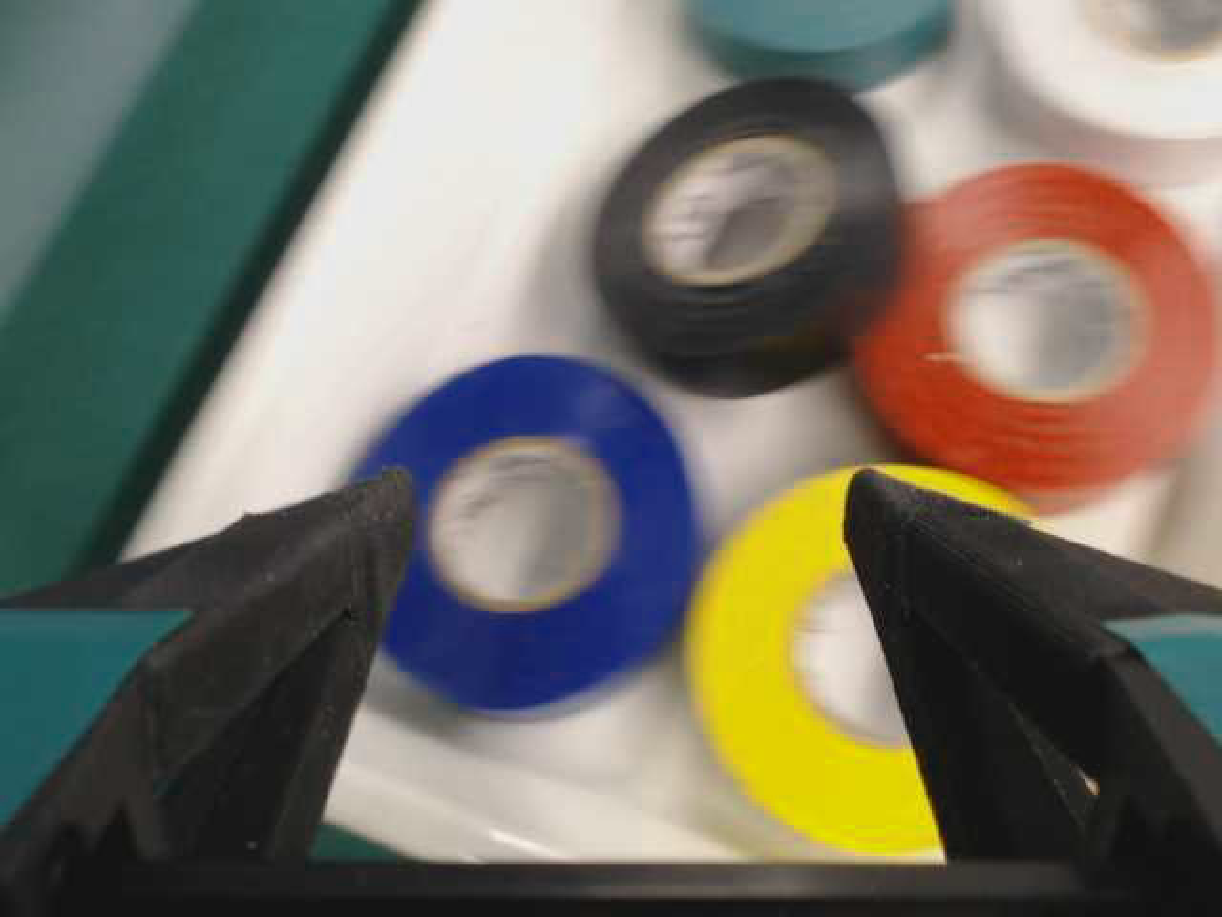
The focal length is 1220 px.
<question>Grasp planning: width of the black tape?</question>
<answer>6.3 centimeters</answer>
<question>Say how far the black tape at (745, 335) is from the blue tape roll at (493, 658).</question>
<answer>8.0 centimeters</answer>
